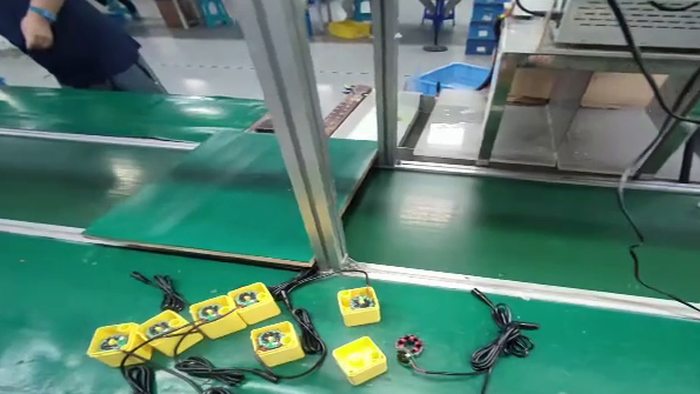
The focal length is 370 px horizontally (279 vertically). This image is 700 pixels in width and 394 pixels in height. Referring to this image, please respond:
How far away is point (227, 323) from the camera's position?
0.503m

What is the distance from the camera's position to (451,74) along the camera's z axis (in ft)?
6.152

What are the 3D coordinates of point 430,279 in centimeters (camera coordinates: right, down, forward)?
(13.3, 18.0, 57.4)

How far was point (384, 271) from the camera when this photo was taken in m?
0.615

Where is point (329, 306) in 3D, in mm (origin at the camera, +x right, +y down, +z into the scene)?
(-33, 223, 542)

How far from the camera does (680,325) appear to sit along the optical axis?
0.450m

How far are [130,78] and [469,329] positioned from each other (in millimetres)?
2016

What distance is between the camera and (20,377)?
490 millimetres

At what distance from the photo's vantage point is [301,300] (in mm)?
560

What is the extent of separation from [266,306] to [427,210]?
18.09 inches

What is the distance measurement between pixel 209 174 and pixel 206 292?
0.422 meters

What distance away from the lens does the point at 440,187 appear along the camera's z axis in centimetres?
87.2

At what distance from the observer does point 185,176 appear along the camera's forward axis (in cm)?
91.5

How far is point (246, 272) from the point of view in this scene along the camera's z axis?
62.6 cm

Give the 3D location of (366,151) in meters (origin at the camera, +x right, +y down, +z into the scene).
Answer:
(0.046, -0.136, 0.949)

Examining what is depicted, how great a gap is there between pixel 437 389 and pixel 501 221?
53.3 cm
